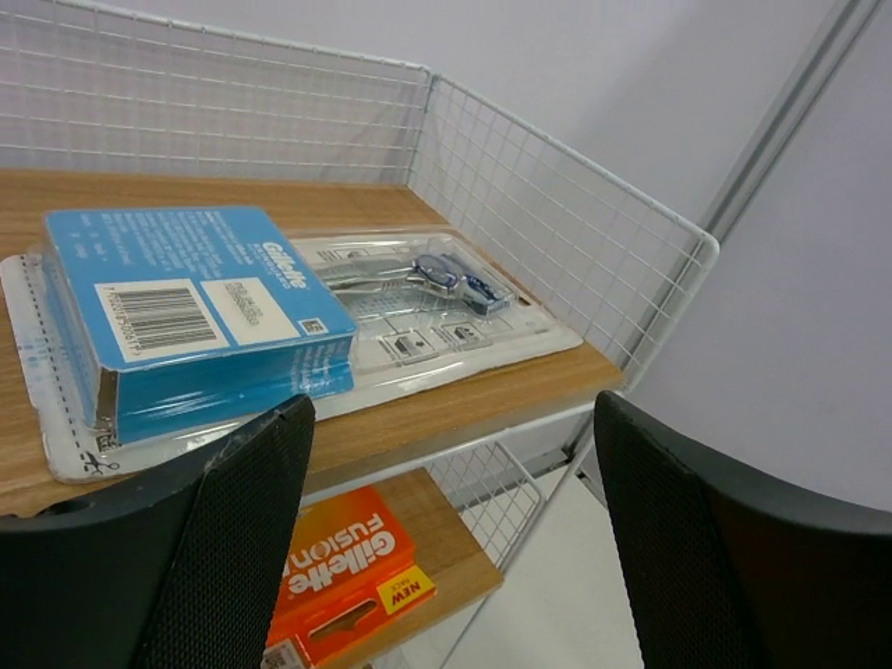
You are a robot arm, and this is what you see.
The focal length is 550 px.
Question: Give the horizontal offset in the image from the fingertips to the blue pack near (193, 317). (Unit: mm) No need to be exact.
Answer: Just about 69 mm left.

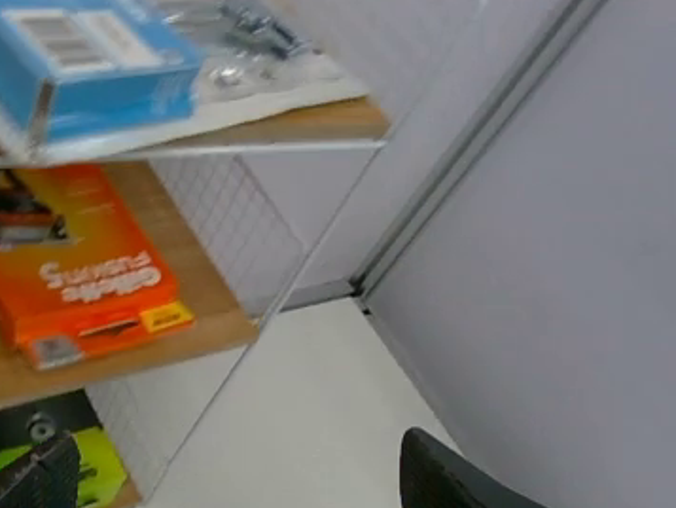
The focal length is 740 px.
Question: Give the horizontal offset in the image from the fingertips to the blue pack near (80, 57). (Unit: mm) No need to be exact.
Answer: Just about 49 mm left.

